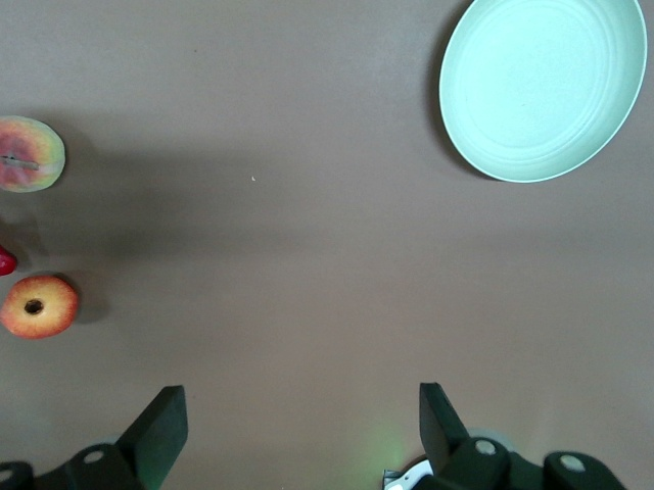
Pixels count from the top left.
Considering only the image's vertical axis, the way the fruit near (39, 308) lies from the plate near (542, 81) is down.
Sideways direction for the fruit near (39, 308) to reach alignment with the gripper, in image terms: right.
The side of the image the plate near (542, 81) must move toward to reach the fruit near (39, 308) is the left.
